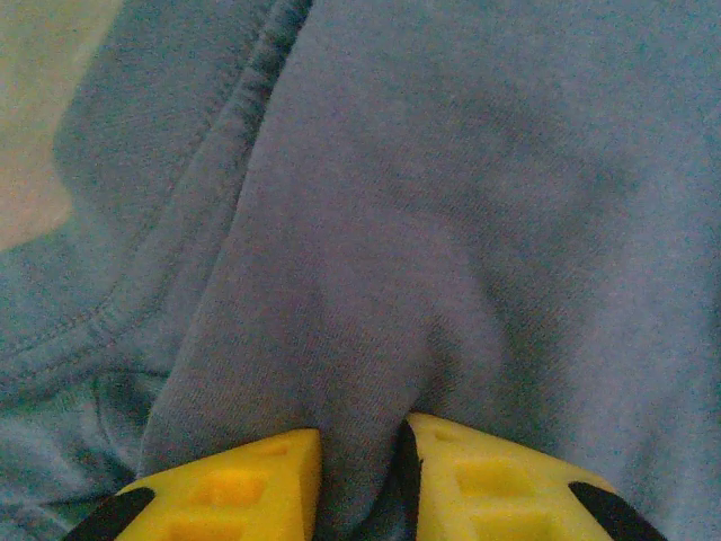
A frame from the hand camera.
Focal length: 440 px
What depth does the camera see the surface at (460, 169) at?
A: 62.5 cm B: 8.8 cm C: 32.5 cm D: 16.9 cm
B
Estimate the distance from the camera to the surface at (205, 32).
A: 8.6 cm B: 15.2 cm
A
How far into the scene is the surface at (579, 396), counting from the camera?
A: 9.0 cm B: 4.9 cm
A
